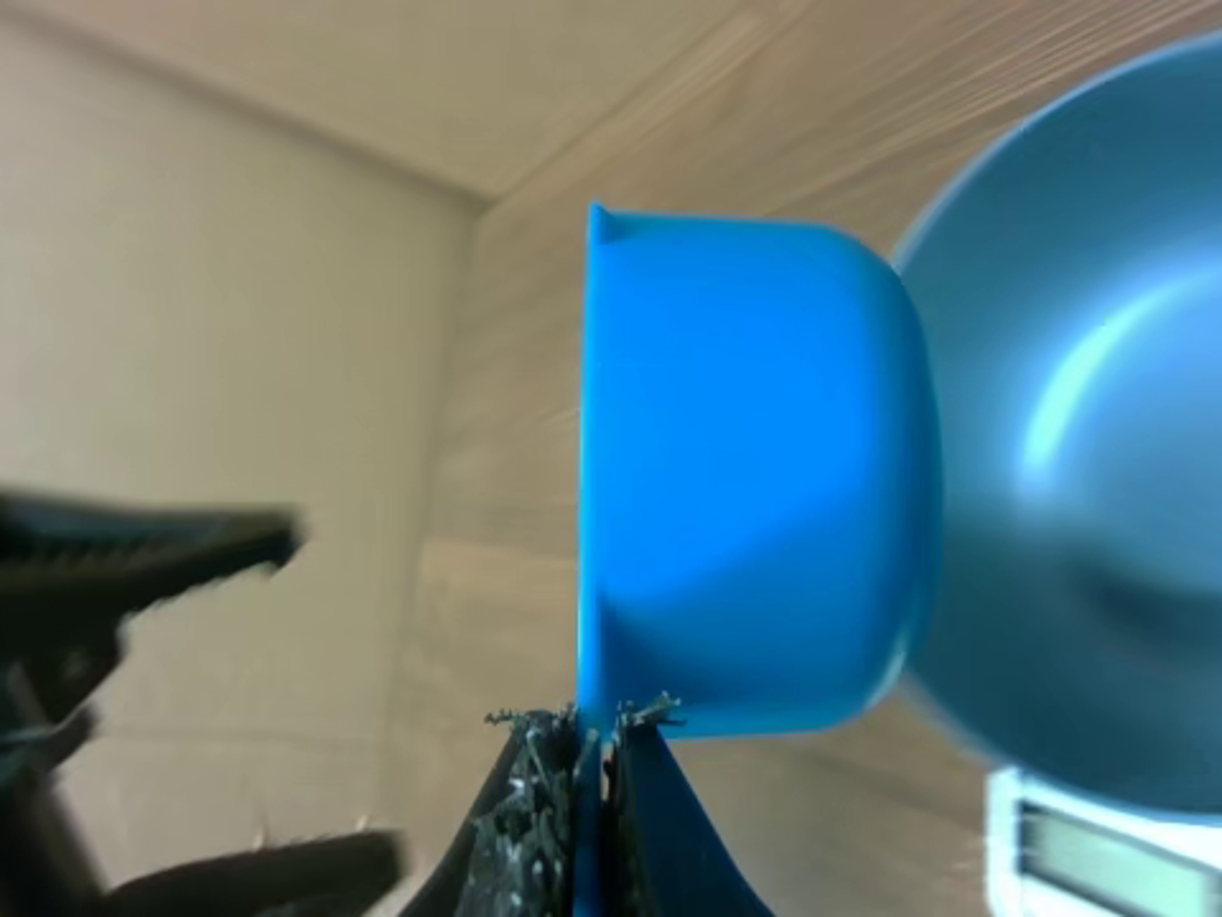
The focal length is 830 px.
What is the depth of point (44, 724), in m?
0.211
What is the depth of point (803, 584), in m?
0.093
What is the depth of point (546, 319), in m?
0.710
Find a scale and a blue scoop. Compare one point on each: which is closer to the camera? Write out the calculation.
Scale: at (1088, 862), depth ~ 24.3 cm
Blue scoop: at (759, 424), depth ~ 9.4 cm
Comparison: 9.4 < 24.3
Closer to the camera: blue scoop
